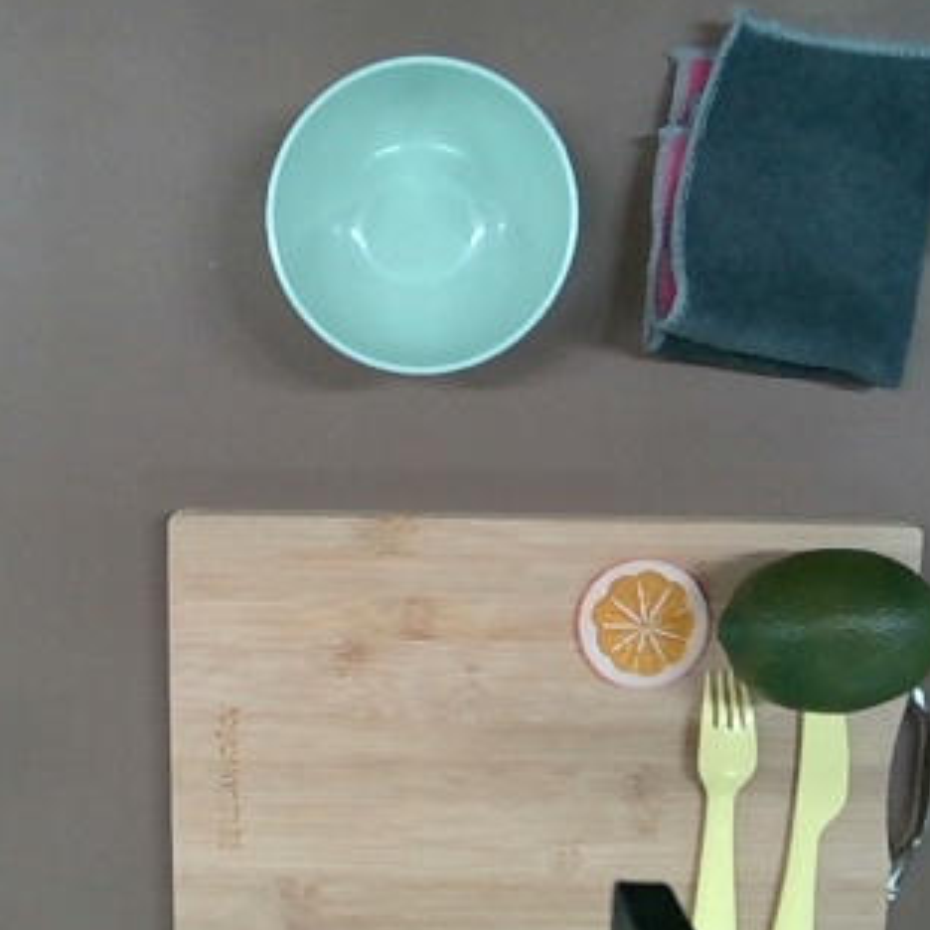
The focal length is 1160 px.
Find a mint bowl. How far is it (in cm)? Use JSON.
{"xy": [421, 195], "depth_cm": 48.0}
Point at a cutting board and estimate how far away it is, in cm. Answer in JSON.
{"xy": [415, 791], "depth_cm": 52.2}
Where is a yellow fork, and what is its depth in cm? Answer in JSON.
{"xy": [725, 737], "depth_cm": 50.6}
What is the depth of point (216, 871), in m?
0.53
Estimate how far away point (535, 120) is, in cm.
44.0
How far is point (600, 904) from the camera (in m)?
0.53
